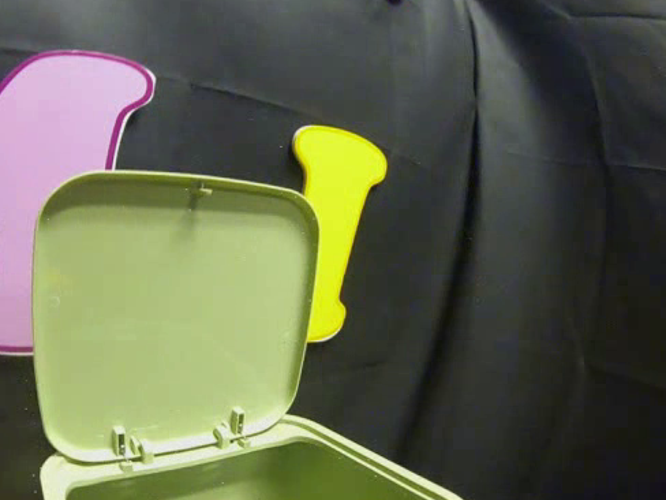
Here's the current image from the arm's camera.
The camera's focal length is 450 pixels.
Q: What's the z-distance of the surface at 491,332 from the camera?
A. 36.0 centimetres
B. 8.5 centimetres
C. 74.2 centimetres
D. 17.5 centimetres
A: C
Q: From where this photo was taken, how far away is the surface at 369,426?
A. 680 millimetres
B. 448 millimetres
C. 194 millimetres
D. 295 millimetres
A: A
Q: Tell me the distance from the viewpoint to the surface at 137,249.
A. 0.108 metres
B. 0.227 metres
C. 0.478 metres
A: B
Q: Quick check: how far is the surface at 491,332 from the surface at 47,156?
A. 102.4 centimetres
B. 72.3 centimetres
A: B
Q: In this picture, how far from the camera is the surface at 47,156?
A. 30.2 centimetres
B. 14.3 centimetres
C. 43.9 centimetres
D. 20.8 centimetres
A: A
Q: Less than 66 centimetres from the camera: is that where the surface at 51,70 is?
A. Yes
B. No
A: A
